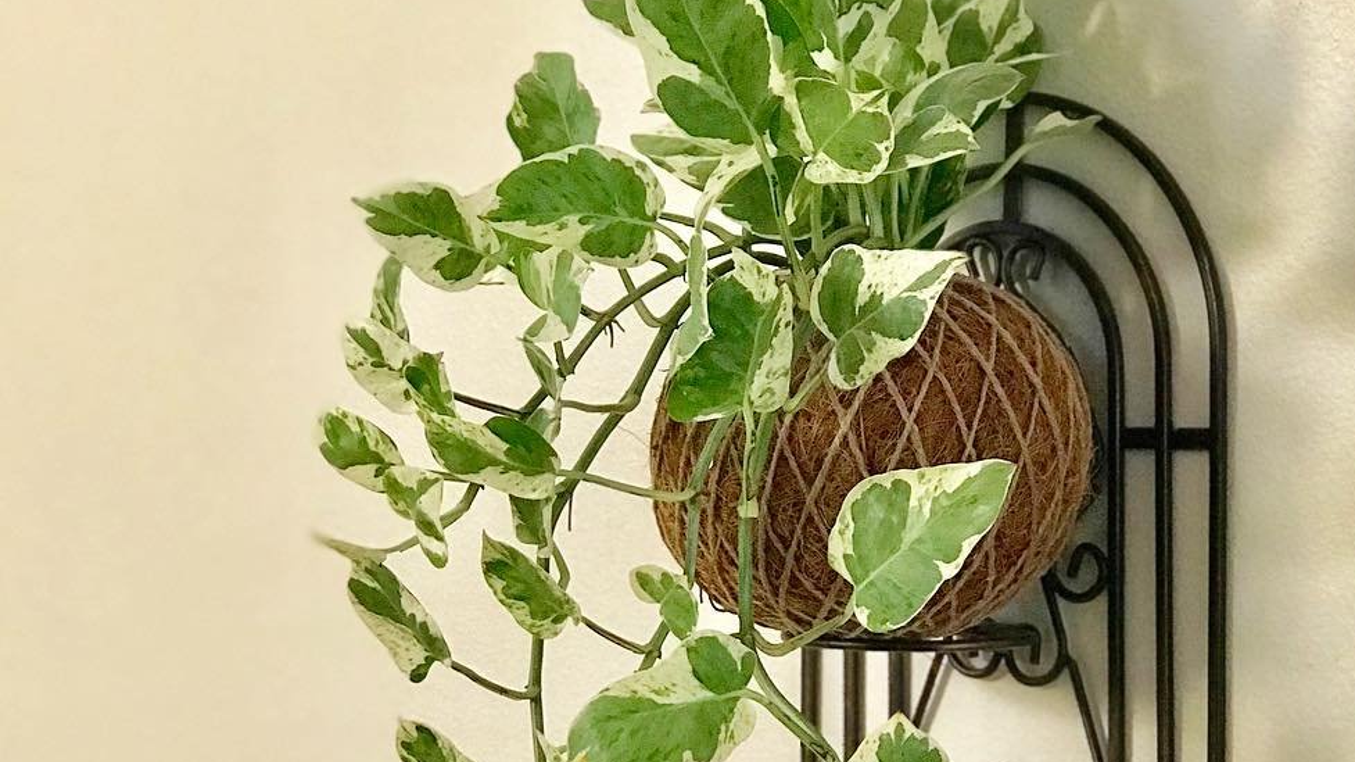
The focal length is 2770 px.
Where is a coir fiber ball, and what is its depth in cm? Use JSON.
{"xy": [886, 430], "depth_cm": 85.0}
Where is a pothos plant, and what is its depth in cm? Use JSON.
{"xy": [735, 339], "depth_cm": 80.7}
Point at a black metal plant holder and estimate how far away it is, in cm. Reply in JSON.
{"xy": [1110, 521], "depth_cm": 95.9}
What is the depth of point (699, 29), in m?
0.79
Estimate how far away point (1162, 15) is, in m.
0.94
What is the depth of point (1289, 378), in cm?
93.0
